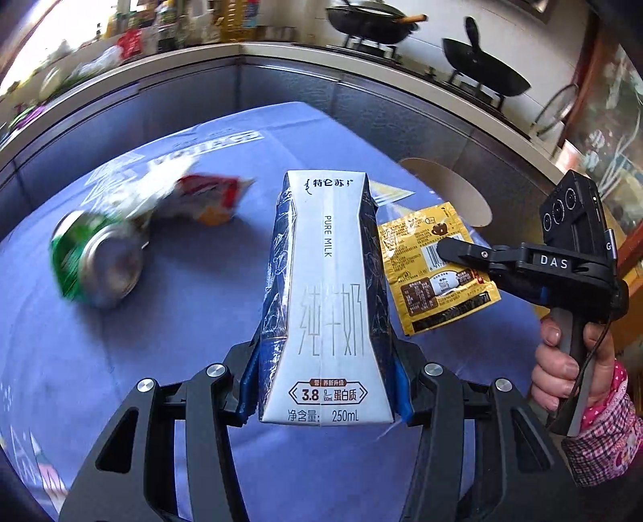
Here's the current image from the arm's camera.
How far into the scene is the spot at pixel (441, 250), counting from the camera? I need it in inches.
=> I'd say 6.7 inches.
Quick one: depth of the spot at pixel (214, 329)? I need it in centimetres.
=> Depth: 16.6 centimetres.
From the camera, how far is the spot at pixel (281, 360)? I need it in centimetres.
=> About 7.6 centimetres.
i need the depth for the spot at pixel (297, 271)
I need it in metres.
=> Somewhere near 0.092 metres.
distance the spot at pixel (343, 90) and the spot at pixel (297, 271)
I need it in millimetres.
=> Around 664 millimetres.
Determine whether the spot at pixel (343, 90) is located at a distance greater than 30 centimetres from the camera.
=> Yes.
